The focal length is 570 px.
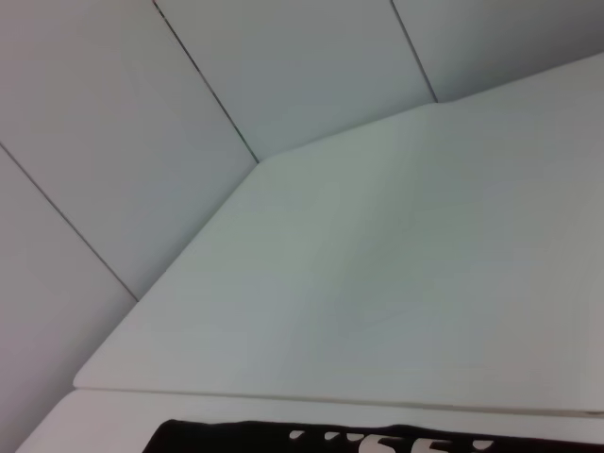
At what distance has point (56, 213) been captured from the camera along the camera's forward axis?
35.21 inches

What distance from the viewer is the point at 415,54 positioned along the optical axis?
902mm

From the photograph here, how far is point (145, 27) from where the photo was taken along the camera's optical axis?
1030mm

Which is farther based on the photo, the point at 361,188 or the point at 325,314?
the point at 361,188

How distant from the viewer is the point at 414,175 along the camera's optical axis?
78.0cm

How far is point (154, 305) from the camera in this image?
2.976 feet

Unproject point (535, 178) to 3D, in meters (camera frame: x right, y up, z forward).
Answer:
(0.246, 0.054, 0.622)

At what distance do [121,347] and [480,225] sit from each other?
54.7 centimetres

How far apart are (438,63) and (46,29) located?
61.2cm

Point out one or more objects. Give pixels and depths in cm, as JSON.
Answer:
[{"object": "lettering", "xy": [377, 439], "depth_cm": 42.2}]

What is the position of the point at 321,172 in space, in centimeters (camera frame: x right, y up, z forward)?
(2.4, 9.6, 97.1)

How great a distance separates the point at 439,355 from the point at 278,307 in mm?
253

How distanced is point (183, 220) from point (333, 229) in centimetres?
40.2

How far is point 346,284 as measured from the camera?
0.653 meters

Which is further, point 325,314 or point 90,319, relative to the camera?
point 90,319

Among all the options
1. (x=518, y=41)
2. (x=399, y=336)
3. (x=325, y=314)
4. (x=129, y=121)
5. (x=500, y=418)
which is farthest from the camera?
(x=129, y=121)

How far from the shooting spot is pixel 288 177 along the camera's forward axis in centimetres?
103.7

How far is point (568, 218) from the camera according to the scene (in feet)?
1.778
